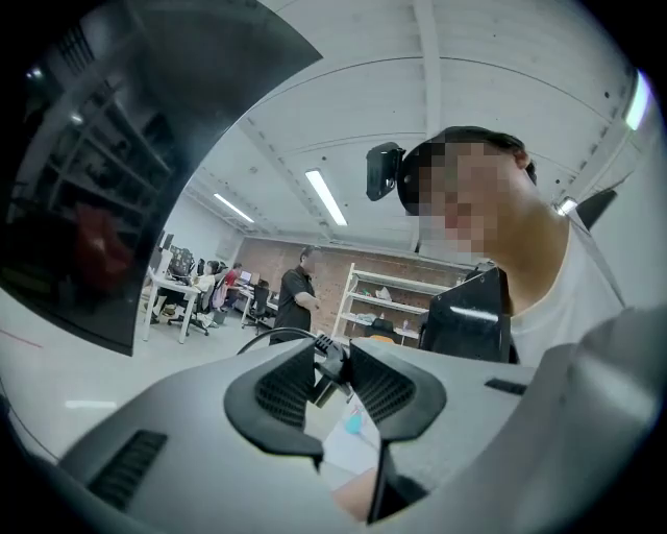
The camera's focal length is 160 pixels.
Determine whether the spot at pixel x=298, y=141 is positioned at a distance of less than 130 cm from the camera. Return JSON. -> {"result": false}
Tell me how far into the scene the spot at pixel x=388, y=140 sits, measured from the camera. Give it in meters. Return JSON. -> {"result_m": 1.350}
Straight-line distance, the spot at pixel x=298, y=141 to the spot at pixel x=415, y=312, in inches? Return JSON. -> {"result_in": 128.9}
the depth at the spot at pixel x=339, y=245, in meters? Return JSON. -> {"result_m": 3.862}
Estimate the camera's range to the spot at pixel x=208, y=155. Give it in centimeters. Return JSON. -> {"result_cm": 212.5}
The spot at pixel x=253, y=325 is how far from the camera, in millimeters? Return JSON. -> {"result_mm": 3522}
